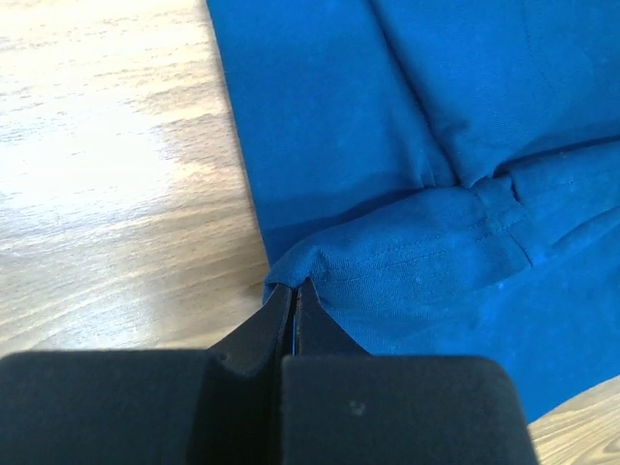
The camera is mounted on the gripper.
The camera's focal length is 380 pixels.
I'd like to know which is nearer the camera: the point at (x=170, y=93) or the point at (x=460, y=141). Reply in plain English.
Closer: the point at (x=170, y=93)
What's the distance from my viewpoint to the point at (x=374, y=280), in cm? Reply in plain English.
15.7 centimetres, roughly.
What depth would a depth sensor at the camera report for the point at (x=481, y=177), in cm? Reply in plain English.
It's roughly 17.8 centimetres from the lens.
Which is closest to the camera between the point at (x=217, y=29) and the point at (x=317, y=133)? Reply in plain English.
That's the point at (x=217, y=29).
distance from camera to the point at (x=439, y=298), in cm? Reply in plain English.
I'd say 16.8 centimetres.
